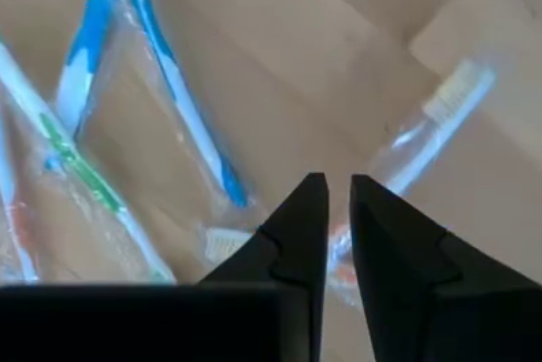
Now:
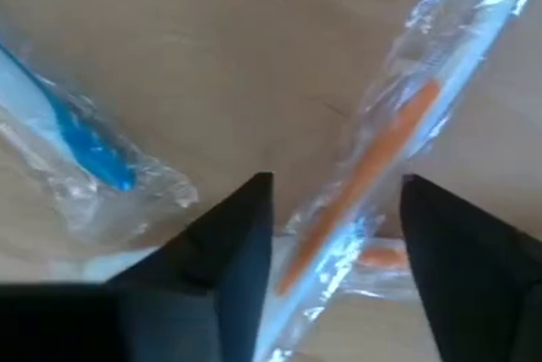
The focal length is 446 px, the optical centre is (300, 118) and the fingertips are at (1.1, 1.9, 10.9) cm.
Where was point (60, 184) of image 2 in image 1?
[214, 196]
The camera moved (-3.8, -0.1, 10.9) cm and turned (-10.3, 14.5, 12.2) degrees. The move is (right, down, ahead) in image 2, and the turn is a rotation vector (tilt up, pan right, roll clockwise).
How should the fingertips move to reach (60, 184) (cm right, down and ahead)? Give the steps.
Match in image 1: (214, 196)
Lens distortion: too large to triangulate
Depth by eye ≈ 10.3 cm
Right of the camera = (x - centre x) * depth / focal length = (60 - 300) * 10.3 / 446 = -5.5 cm
Down from the camera = (y - centre y) * depth / focal length = (184 - 118) * 10.3 / 446 = 1.5 cm
Offset = (right, down, depth) - fingertips = (-5.5, 1.5, 10.3) - (1.1, 1.9, 10.9) = (-6.6, -0.4, -0.6) cm
If I closed now, would that point be between the fingertips? no
